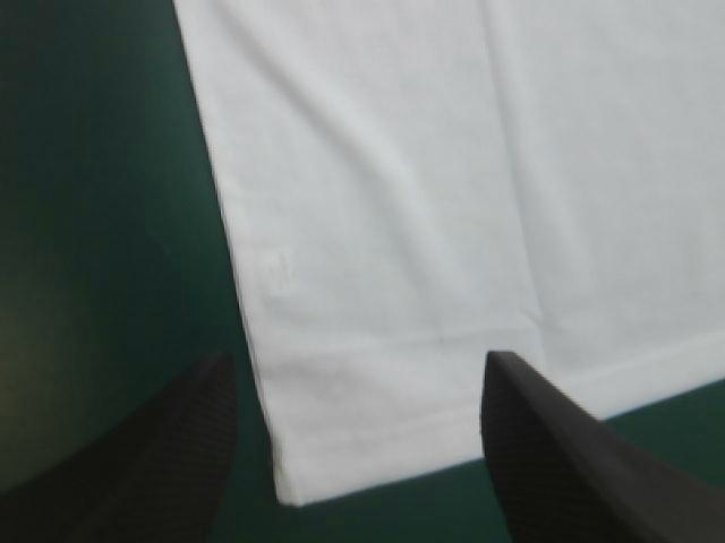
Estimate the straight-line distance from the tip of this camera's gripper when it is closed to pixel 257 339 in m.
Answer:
0.105

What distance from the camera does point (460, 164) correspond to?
0.234 m

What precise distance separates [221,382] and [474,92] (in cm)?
17.5

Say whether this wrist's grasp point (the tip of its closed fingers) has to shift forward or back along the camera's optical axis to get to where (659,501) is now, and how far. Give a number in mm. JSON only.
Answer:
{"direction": "back", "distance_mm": 53}

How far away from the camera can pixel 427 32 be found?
0.233m

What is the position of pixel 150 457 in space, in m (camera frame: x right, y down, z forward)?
(-0.028, 0.029, 0.077)

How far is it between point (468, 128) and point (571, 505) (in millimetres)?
180

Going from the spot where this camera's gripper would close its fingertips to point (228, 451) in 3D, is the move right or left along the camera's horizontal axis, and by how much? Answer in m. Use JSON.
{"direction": "left", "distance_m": 0.028}

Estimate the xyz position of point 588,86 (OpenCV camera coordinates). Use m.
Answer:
(0.102, -0.070, 0.251)

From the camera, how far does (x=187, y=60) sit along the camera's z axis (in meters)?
0.215

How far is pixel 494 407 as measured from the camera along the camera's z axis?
110mm

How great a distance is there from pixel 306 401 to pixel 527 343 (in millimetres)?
97

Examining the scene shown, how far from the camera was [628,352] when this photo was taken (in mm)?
256

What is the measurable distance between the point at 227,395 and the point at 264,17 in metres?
0.155

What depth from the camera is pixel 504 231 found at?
237mm

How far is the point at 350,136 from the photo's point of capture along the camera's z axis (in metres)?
0.223

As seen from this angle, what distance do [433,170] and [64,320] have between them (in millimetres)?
152

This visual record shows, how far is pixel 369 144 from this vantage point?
0.738 feet

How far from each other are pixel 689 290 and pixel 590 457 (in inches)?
8.72

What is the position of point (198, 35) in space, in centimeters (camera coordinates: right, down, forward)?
(-6.1, -8.0, 21.5)

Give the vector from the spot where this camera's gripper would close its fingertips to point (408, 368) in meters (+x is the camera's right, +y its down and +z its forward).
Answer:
(0.019, 0.020, 0.111)

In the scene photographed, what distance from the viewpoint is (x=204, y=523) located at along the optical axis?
100mm
